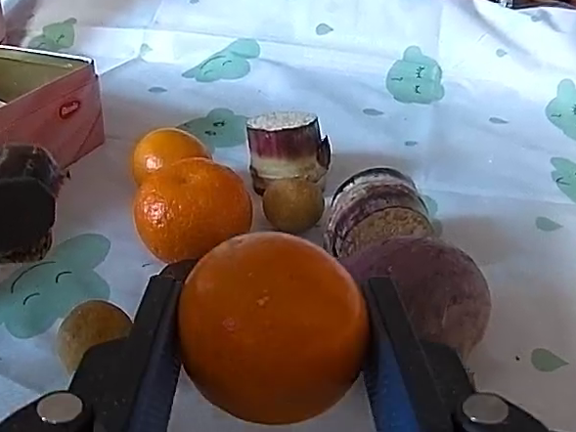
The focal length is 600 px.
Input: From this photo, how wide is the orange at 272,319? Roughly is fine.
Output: 0.03 meters
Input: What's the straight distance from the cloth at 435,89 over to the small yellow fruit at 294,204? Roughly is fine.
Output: 0.21 meters
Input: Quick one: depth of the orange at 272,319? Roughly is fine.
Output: 0.10 meters
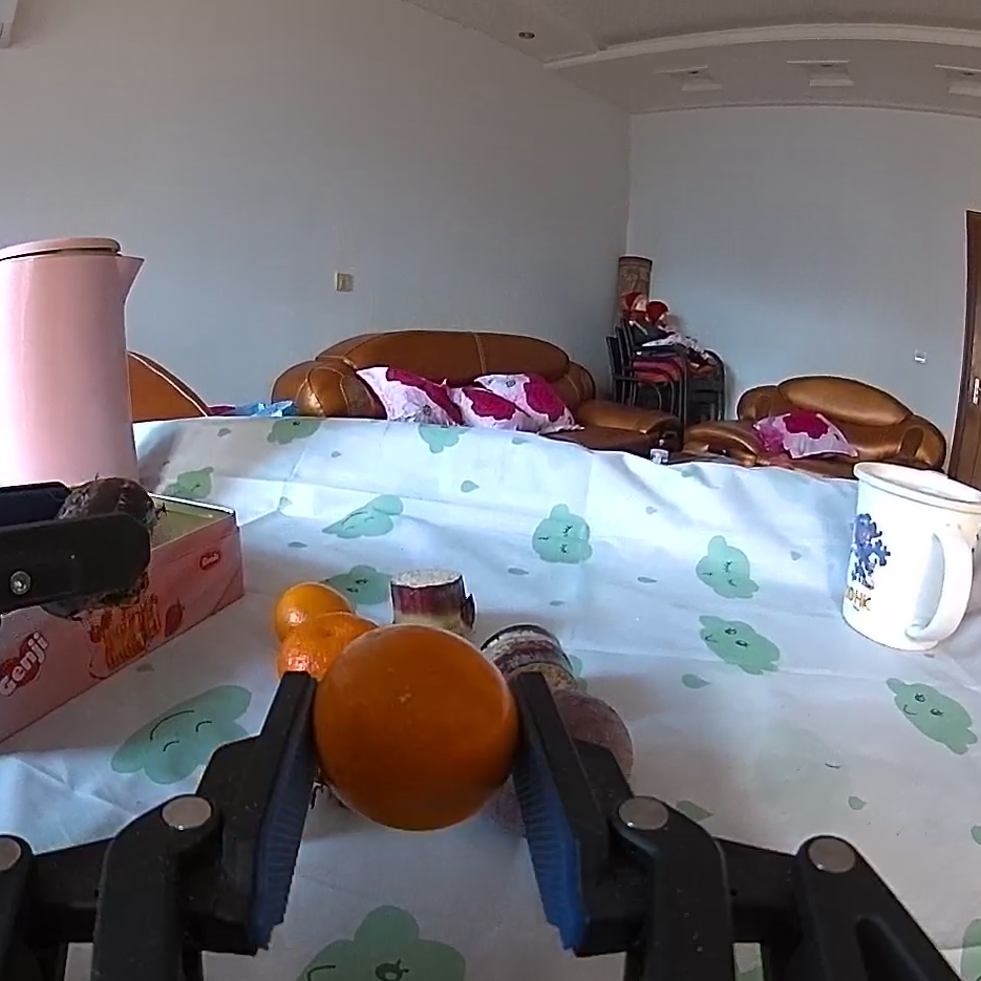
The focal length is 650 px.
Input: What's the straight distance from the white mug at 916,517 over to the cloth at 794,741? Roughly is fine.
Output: 0.16 meters
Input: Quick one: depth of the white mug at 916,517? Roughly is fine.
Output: 0.28 meters
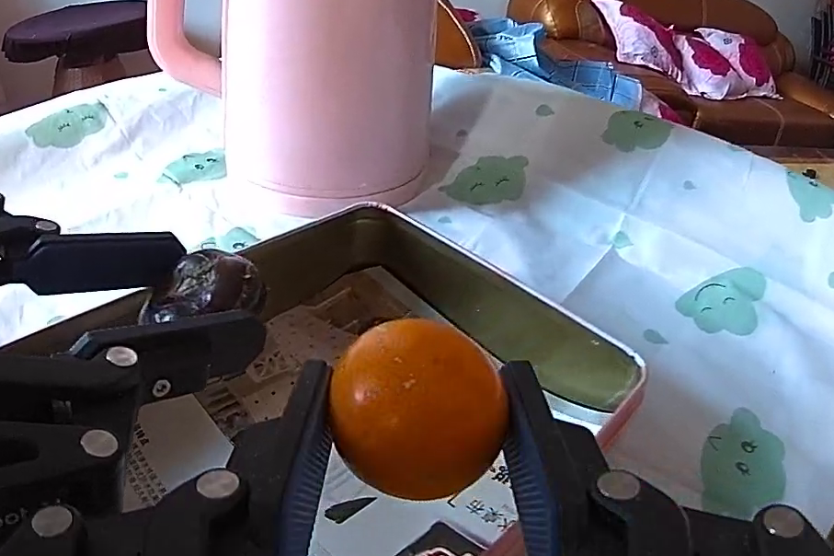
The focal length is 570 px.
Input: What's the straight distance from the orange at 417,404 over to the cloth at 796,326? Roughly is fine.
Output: 0.29 meters
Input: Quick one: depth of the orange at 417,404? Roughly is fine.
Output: 0.10 meters
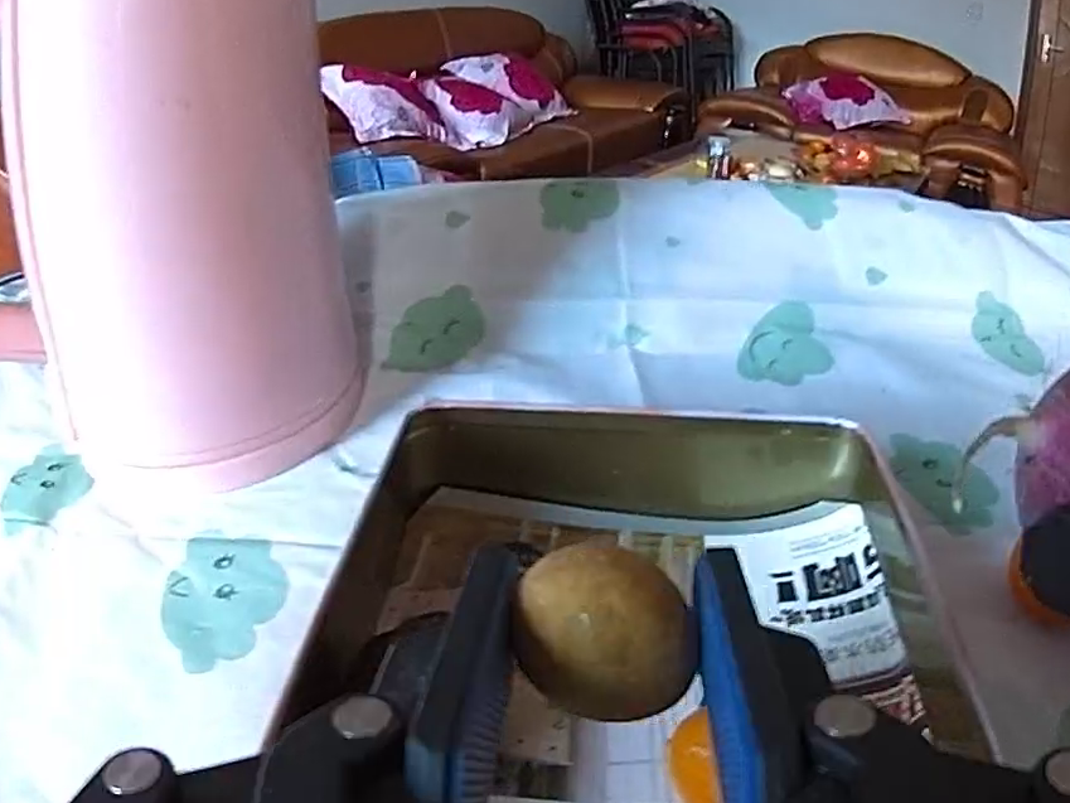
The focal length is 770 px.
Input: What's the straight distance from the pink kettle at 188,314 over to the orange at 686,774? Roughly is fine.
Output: 0.22 meters
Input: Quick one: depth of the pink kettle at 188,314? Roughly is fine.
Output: 0.24 meters
